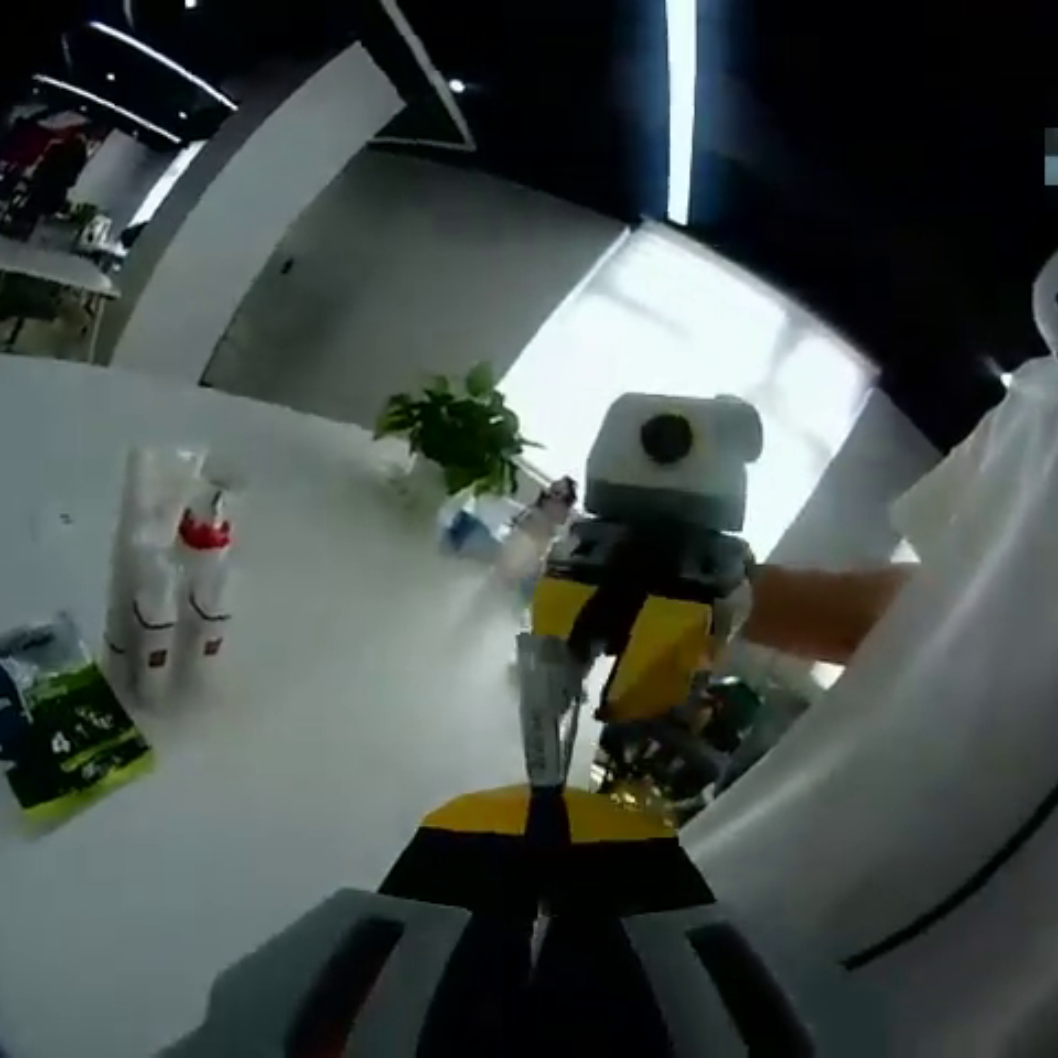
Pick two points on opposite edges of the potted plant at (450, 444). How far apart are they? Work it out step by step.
Real size: about 27.4 cm
Opposite edges: (412, 465), (513, 410)
Apparent size = sqrt((513 - 412)^2 + (465 - 410)^2) = 115 px
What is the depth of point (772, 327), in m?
2.213
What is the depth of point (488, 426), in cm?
104.3
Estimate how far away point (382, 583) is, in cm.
65.3
